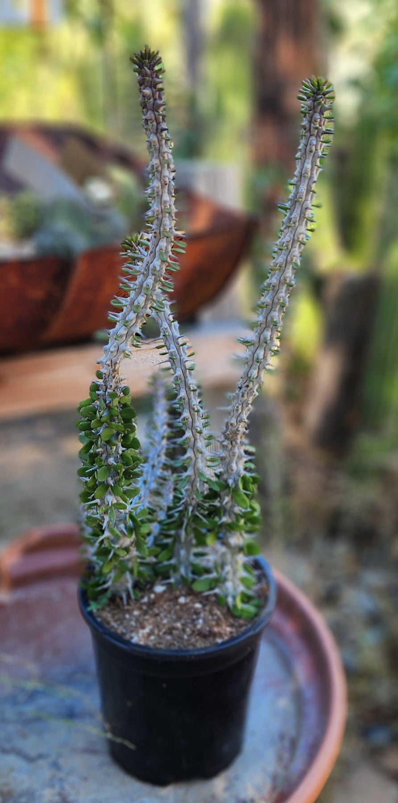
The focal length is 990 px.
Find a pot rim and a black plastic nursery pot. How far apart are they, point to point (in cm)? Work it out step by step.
Pot rim: pixel (192, 651), depth ≈ 77.0 cm
Black plastic nursery pot: pixel (176, 699), depth ≈ 79.9 cm
Offset in the image plane ≈ 4.8 cm
Depth offset = 79.9 - 77.0 = 2.9 cm
Total distance = √(offset in the image plane² + depth offset²) = √(4.8² + 2.9²) = 5.6 cm
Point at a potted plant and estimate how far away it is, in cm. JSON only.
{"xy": [179, 490], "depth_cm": 84.3}
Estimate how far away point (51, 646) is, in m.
0.992
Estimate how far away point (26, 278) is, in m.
1.197
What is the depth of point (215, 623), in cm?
81.7
